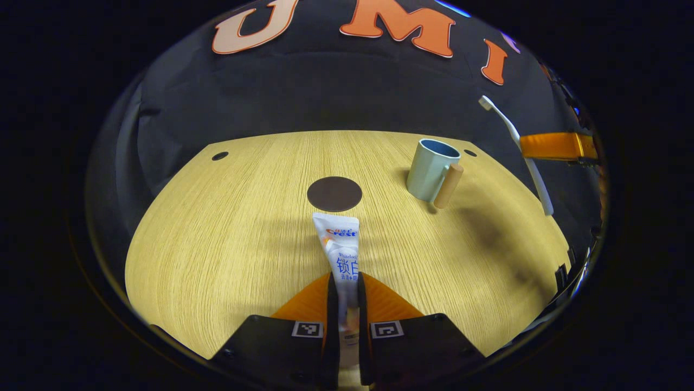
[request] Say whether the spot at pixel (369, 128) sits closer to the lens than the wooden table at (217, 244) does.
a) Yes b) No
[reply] b) No
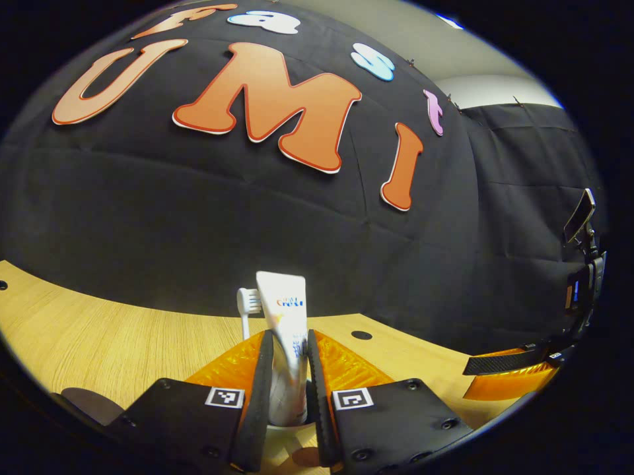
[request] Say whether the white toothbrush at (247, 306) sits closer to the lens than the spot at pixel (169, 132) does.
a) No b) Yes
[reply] b) Yes
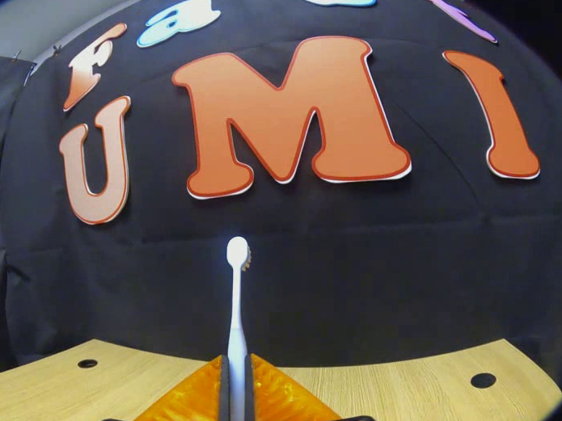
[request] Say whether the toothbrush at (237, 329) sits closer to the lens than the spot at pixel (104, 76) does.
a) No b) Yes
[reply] b) Yes
